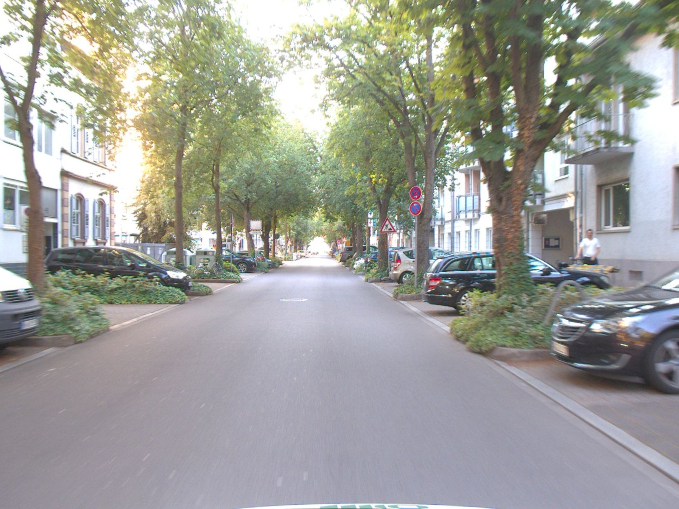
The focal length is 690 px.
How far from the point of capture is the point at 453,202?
46897 mm

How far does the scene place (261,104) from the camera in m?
22.3

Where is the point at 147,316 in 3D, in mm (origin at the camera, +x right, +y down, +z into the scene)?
(-4665, 1426, 16596)

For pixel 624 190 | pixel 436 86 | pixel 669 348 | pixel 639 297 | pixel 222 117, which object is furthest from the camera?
pixel 222 117

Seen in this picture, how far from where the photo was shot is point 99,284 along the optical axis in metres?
19.6

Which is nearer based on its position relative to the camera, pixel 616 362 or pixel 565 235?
pixel 616 362

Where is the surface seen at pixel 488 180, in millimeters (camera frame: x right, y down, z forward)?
(2488, -1183, 11434)

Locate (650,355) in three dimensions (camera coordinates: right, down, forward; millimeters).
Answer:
(3269, 1011, 7209)

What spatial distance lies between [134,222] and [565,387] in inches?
2652

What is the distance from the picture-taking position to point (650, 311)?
7.23 metres

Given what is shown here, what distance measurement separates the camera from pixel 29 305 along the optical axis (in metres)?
9.90

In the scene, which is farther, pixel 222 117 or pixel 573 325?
pixel 222 117

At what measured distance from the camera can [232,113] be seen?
88.0ft

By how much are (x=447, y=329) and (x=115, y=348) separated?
20.6 ft

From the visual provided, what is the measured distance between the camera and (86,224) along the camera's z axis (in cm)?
3132

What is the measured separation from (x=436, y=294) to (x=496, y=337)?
6.23 meters

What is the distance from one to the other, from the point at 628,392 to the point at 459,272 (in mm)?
8976

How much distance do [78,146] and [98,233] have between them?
4138 mm

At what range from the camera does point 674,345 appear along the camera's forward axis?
712 cm

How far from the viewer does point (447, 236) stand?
1944 inches

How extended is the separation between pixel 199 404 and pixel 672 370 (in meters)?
4.90

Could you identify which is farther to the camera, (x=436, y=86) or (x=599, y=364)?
(x=436, y=86)

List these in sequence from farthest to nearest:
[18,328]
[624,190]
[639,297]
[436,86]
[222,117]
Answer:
1. [222,117]
2. [624,190]
3. [436,86]
4. [18,328]
5. [639,297]
